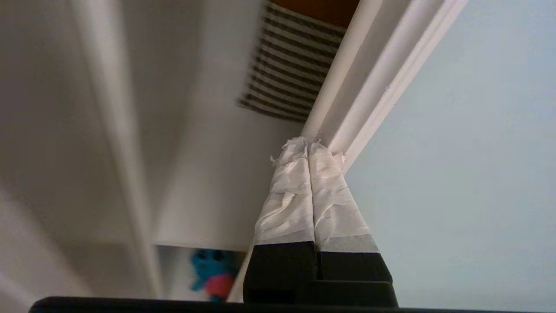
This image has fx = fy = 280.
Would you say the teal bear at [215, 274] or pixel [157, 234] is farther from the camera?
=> The teal bear at [215, 274]
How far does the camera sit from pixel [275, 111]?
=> 584 millimetres
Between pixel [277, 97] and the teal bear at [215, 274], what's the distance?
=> 524 millimetres
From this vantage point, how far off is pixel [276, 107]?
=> 582 millimetres
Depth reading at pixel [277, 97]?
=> 570 millimetres
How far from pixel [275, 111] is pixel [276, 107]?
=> 8 millimetres
